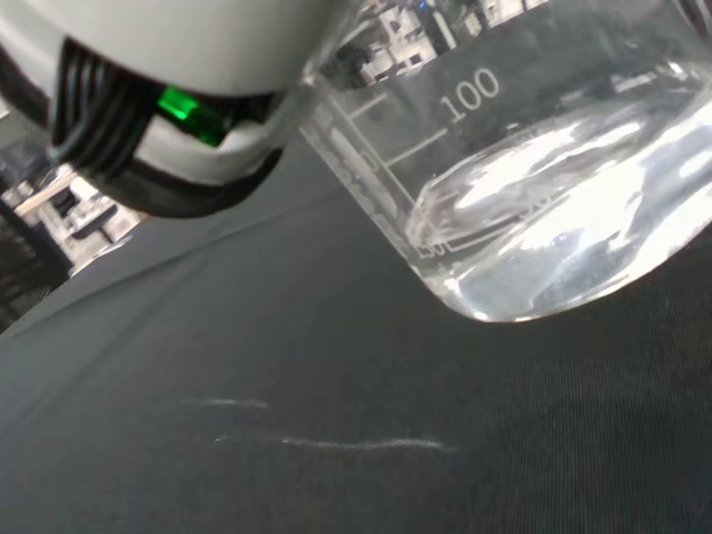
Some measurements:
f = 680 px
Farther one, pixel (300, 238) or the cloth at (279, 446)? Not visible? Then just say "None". pixel (300, 238)
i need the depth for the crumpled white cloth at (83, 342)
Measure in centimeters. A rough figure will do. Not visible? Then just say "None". None
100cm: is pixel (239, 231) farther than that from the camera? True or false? false
